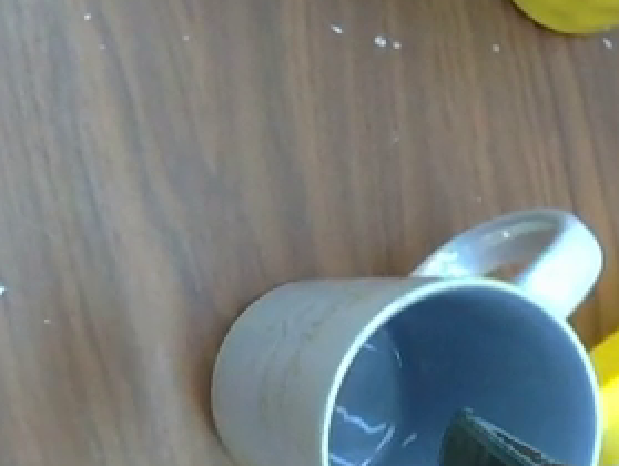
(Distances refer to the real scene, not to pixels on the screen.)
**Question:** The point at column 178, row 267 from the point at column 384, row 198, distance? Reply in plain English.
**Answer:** Just about 89 mm.

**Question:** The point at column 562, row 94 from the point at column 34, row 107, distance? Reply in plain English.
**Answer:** Just about 221 mm.

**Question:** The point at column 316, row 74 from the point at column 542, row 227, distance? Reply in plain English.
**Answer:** Just about 107 mm.

